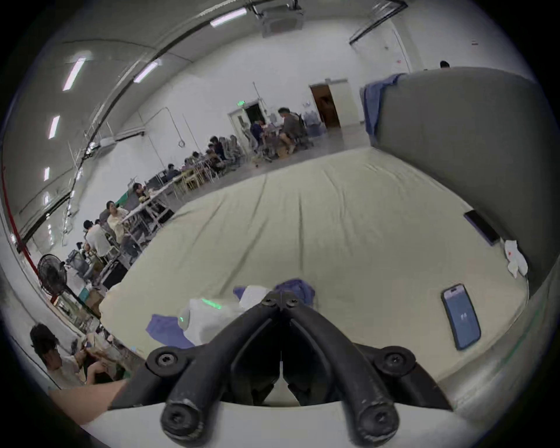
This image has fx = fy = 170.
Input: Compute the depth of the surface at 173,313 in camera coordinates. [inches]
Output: Approx. 18.1 inches.
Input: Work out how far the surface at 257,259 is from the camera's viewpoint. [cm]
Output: Approx. 56.0 centimetres.
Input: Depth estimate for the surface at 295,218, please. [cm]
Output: Approx. 67.8 centimetres.
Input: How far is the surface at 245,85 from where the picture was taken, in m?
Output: Approx. 5.095 metres.
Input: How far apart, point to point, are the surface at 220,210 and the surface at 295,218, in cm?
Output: Approx. 59.3 centimetres.
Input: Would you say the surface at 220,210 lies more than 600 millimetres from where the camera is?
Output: Yes.
